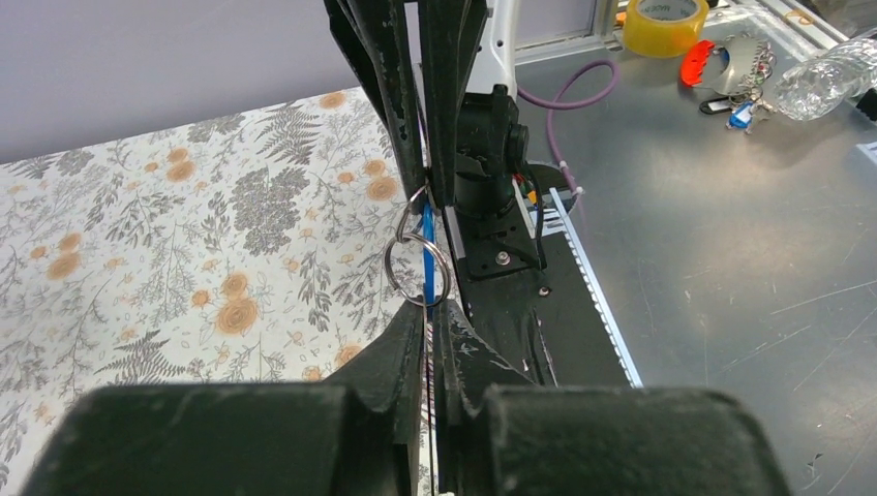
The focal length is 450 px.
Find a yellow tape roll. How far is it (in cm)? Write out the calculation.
Location: (666, 23)
Edges: (623, 29), (702, 29)
Apparent span = 702 - 623 = 79 px
True span: about 10.4 cm
Distance = focal length * true span / apparent span = 450 * 10.4 / 79 = 59.2 cm
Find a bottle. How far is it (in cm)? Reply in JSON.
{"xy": [828, 84], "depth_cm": 49.2}
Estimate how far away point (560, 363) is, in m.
0.392
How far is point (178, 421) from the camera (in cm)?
3.2
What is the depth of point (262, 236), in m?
0.528
